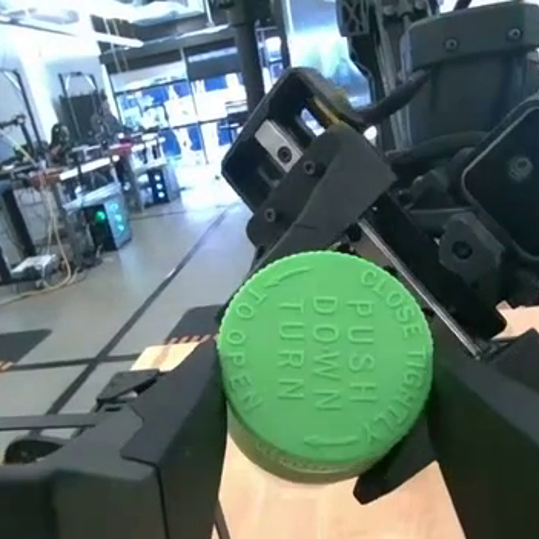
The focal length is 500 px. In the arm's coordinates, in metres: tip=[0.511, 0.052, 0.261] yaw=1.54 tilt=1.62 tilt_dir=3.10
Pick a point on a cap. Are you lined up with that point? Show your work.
Cap: at (326, 361)
Spot straight below the gripper: (329, 367)
Offset right in the picture ≈ -0.001 m
Offset up in the picture ≈ -0.006 m
Picture right, in the arm's axes = (cos(yaw), sin(yaw)) = (cos(1.54), sin(1.54)) = (0.031, 1.000)
Picture up, in the arm's axes = (-sin(yaw), cos(yaw)) = (-1.000, 0.031)
Move = offset right × picture right + offset up × picture up = -0.001 × (0.031, 1.000) + (-0.006) × (-1.000, 0.031) = (0.006, -0.001) m
Target = tip + move = (0.511, 0.052) + (0.006, -0.001) = (0.517, 0.051) m
Length of the move = √(0.006² + (-0.001)²) = 0.006 m
Lined up (within 0.02 m)? 0.006 < 0.02, so yes
